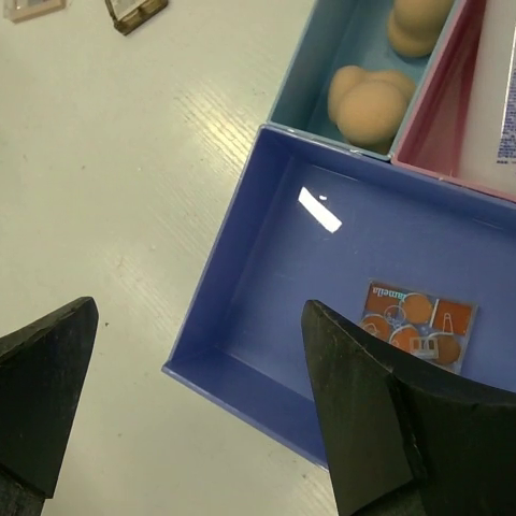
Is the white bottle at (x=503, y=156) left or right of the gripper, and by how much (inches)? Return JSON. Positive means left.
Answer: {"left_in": -6.1}
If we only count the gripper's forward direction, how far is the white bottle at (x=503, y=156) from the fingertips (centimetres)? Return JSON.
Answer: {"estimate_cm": 9.9}
